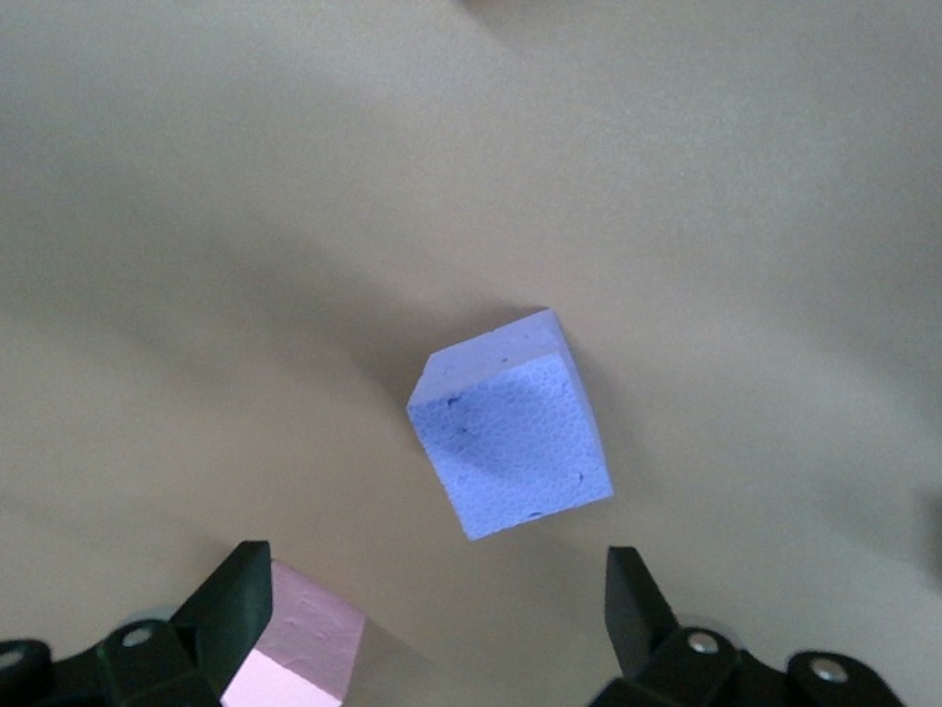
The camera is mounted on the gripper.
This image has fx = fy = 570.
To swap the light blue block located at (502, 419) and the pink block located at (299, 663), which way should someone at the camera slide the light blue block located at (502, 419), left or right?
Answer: left
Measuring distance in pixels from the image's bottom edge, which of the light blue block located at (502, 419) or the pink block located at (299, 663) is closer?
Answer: the pink block
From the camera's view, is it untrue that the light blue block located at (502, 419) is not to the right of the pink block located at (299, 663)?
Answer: yes
